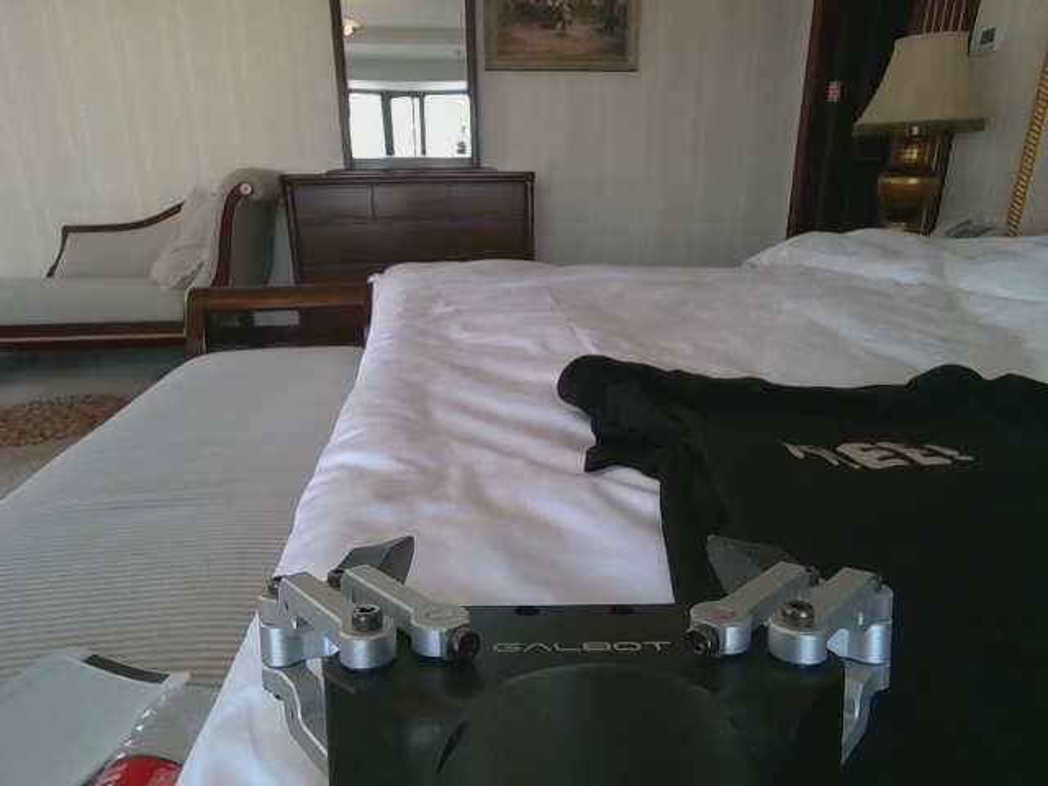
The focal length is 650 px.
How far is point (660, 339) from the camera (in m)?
0.89
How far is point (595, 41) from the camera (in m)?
3.31
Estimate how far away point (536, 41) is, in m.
3.27
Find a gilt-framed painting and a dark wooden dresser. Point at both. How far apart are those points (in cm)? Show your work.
Gilt-framed painting: pixel (529, 33), depth ~ 325.8 cm
Dark wooden dresser: pixel (354, 221), depth ~ 299.0 cm
Gap in the image plane ~ 131.6 cm
Depth gap = 325.8 - 299.0 = 26.8 cm
Distance = sqrt(gap in the image plane**2 + depth gap**2) = sqrt(131.6**2 + 26.8**2) = 134.3 cm
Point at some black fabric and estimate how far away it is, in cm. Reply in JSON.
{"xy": [914, 483], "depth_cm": 45.8}
